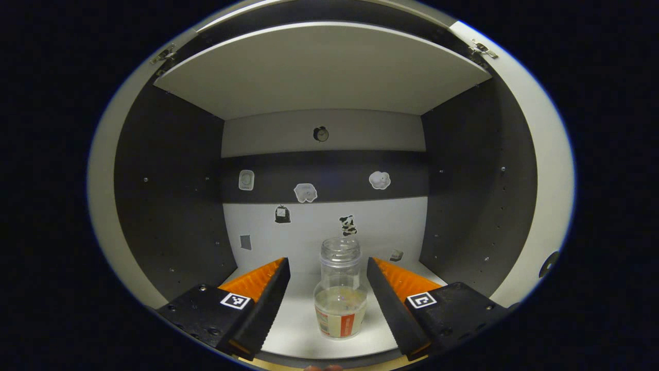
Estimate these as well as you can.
Q1. Could you estimate how far the point at x=249, y=253 is from the camera? [mm]
A1. about 329 mm

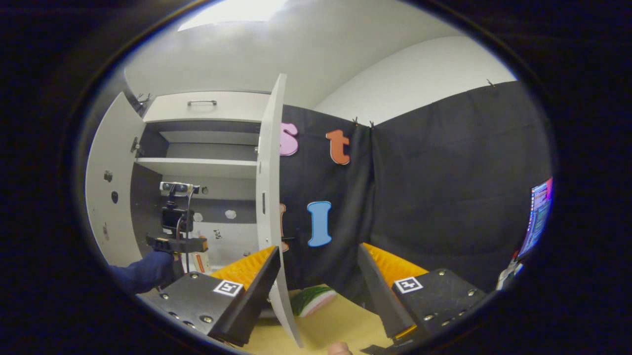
Q2. Could you estimate how far the point at x=196, y=155 is from the camera? [mm]
A2. about 568 mm

